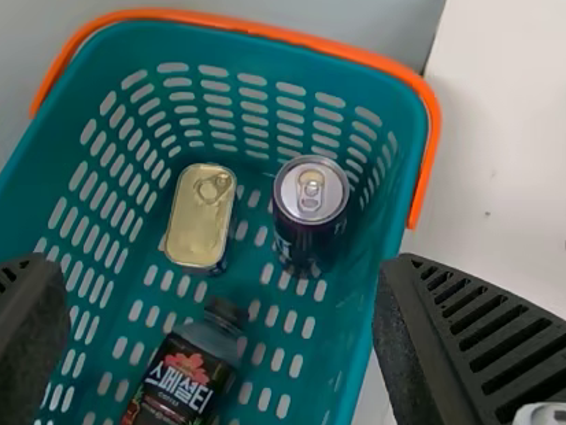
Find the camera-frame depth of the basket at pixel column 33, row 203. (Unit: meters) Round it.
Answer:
~0.37 meters
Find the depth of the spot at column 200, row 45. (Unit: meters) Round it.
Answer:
~0.42 meters
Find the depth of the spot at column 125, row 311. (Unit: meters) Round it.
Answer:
~0.51 meters
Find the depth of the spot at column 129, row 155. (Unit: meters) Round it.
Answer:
~0.47 meters
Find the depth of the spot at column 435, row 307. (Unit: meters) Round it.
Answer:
~0.10 meters
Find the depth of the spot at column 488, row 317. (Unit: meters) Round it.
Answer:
~0.09 meters
